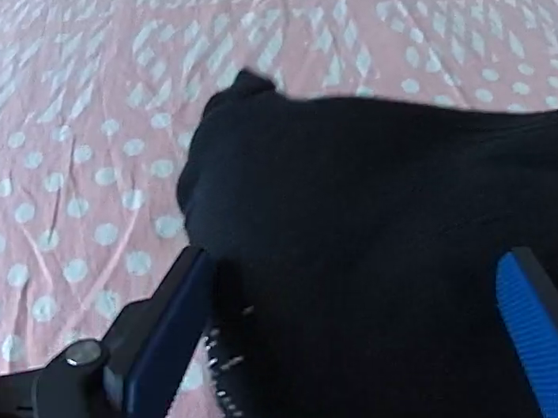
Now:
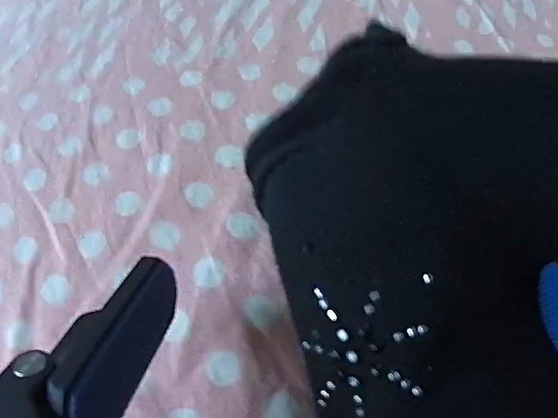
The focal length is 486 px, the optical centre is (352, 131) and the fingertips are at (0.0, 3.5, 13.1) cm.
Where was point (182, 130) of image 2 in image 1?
[152, 168]
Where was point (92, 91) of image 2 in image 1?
[72, 131]
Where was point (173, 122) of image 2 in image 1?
[145, 161]
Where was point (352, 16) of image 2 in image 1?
[308, 60]
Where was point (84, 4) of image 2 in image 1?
[64, 47]
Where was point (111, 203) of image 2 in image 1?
[92, 234]
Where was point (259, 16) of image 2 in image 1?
[223, 61]
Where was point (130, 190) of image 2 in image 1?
[108, 222]
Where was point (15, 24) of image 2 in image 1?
[1, 65]
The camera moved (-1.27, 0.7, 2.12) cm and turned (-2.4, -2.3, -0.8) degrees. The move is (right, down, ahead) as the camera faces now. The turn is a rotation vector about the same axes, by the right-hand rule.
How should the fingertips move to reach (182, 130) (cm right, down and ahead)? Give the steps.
Match in image 1: (152, 168)
Lens distortion: too large to triangulate
Depth ≈ 17.4 cm
Right of the camera ≈ -6.4 cm
Down from the camera ≈ 0.0 cm
From the fingertips = (right, down, depth) - fingertips = (-6.4, 0.0, 17.4) - (0.0, 3.5, 13.1) = (-6.4, -3.5, 4.3) cm
If I closed now, would that point be between the fingertips? no
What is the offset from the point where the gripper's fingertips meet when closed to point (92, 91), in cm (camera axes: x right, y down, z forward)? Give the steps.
Match in image 1: (72, 131)
Lens distortion: too large to triangulate
Depth ≈ 18.2 cm
Right of the camera ≈ -10.9 cm
Down from the camera ≈ -1.7 cm
From the fingertips = (right, down, depth) - fingertips = (-10.9, -1.7, 18.2) - (0.0, 3.5, 13.1) = (-10.9, -5.2, 5.1) cm
If I closed now, would that point be between the fingertips? no
